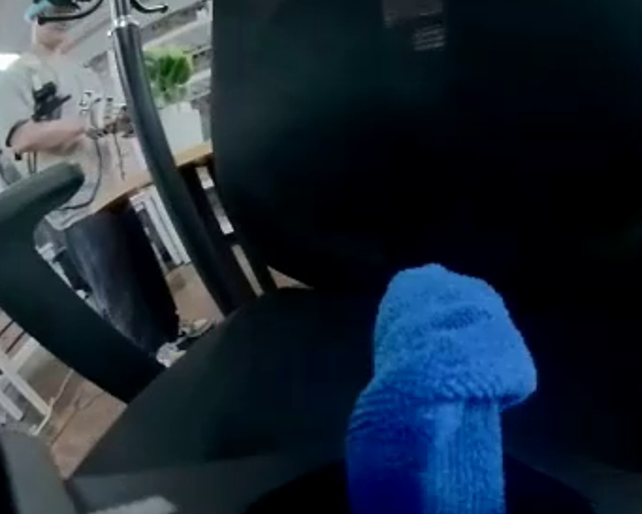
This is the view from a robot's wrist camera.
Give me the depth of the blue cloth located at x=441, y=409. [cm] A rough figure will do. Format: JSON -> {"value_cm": 6}
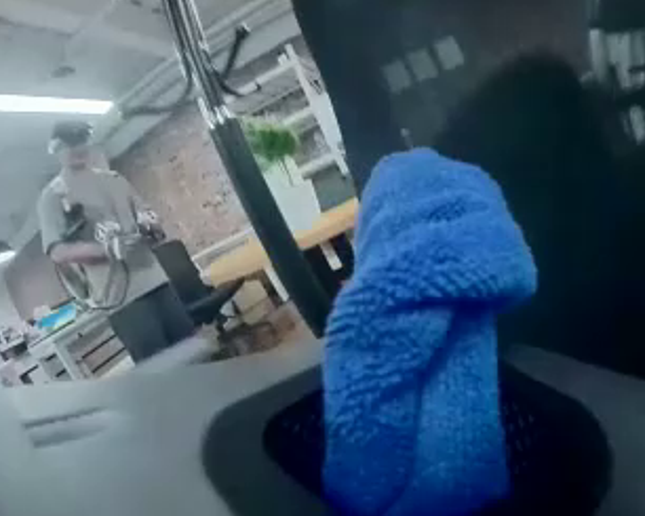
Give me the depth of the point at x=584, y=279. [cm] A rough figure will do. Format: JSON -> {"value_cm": 13}
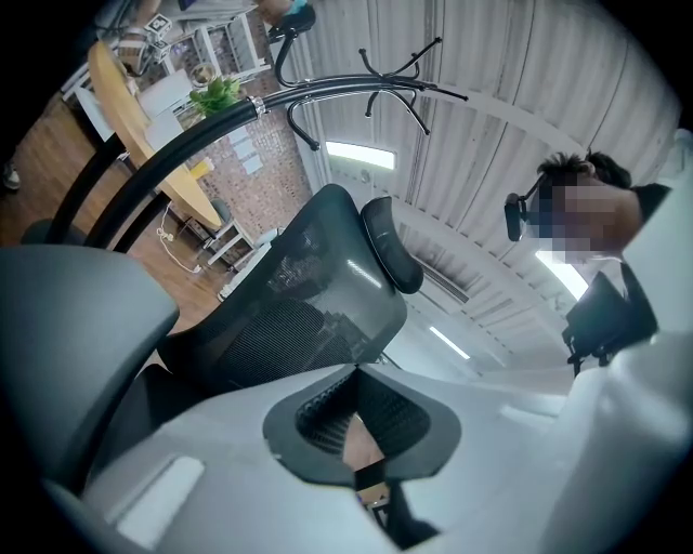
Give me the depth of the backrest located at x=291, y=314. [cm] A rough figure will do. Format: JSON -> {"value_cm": 29}
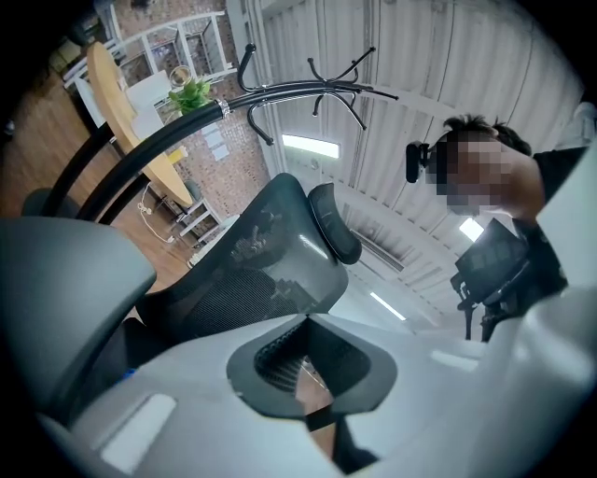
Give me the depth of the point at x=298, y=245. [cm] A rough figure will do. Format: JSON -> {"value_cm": 40}
